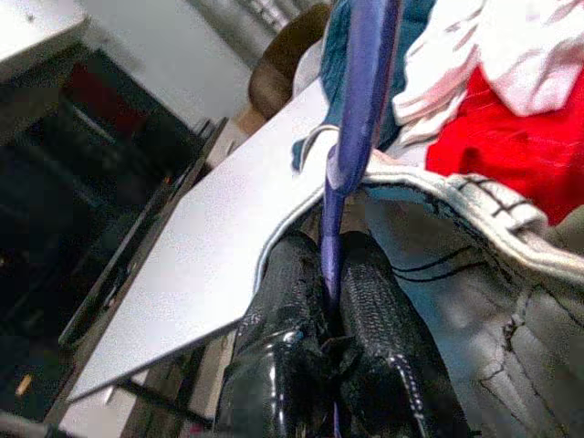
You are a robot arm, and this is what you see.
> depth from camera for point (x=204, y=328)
~54.9 cm
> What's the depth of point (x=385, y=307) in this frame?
~6.3 cm
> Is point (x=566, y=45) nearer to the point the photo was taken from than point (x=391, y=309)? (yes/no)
No
